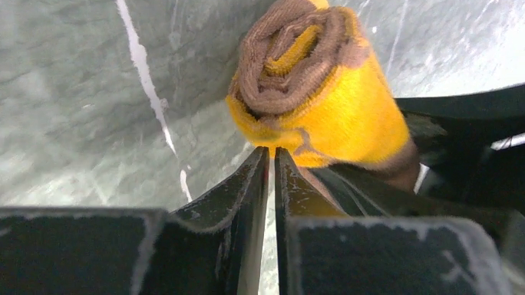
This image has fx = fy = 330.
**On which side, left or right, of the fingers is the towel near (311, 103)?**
right

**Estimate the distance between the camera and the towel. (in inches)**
5.1 inches

